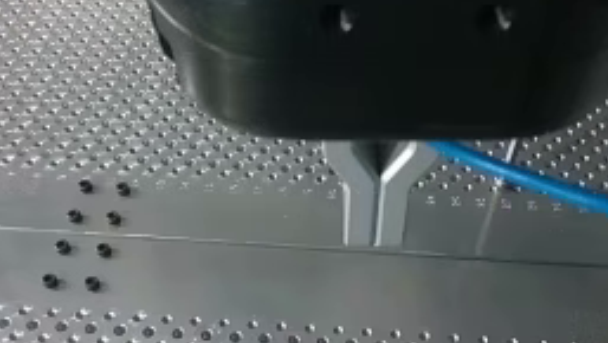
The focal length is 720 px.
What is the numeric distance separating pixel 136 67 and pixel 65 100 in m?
0.073

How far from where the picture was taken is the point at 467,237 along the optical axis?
1.801 ft

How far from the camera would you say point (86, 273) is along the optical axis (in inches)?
20.76

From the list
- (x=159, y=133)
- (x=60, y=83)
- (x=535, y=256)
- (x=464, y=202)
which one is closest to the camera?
(x=535, y=256)

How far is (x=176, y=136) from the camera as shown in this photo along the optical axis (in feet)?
2.042

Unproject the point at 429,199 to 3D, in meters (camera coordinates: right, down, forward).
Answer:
(0.101, 0.023, 0.575)

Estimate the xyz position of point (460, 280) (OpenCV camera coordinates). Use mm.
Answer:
(115, 80, 523)

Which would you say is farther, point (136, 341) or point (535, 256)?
point (535, 256)

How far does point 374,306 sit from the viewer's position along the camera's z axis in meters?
0.508

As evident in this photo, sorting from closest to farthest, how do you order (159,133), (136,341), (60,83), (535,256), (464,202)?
(136,341)
(535,256)
(464,202)
(159,133)
(60,83)

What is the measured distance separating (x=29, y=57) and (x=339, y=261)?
1.214 feet

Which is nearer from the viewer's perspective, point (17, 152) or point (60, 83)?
point (17, 152)

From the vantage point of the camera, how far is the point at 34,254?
538 millimetres

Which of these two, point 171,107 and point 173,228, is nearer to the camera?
point 173,228

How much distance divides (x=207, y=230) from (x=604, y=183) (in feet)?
1.066

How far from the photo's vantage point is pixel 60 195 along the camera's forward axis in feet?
1.896

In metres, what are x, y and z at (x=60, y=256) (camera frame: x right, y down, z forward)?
(-0.181, 0.063, 0.537)

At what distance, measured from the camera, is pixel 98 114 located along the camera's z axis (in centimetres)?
64.1

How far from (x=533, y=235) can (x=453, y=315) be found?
0.102 meters

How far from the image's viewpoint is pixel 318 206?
22.42 inches

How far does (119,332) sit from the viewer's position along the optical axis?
49.7cm

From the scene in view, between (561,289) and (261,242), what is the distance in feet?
0.736

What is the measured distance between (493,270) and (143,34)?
1.344ft
